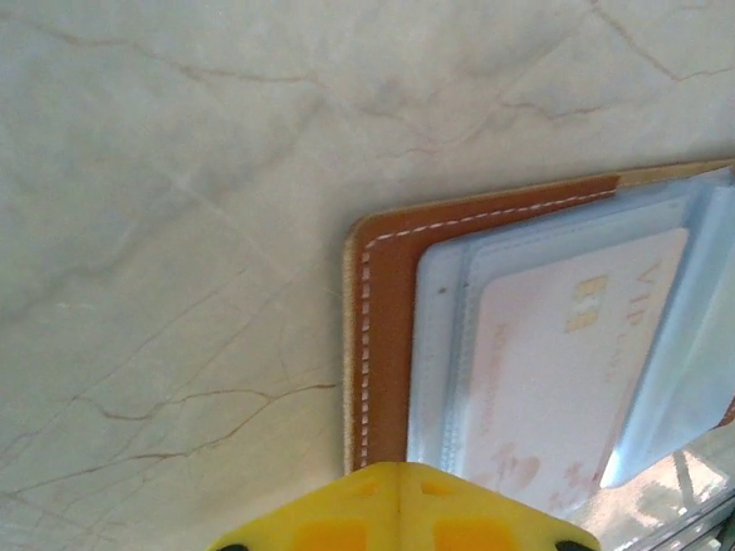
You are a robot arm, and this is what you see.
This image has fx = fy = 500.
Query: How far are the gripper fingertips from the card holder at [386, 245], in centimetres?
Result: 4.7 cm
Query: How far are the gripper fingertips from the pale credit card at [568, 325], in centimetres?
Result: 4.6 cm
